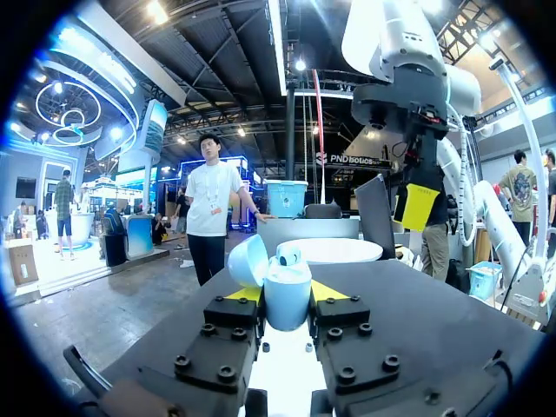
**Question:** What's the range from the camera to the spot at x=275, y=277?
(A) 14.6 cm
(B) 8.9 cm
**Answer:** (B)

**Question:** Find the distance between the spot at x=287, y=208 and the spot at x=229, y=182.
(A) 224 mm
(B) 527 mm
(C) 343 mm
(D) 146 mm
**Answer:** (B)

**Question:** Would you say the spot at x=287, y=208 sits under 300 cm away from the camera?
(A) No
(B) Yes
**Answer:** (B)

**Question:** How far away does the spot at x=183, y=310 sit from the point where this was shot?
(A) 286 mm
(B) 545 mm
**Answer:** (A)

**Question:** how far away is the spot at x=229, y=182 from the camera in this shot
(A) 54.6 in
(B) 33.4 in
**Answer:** (A)

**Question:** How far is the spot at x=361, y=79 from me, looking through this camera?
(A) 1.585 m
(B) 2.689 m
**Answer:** (B)

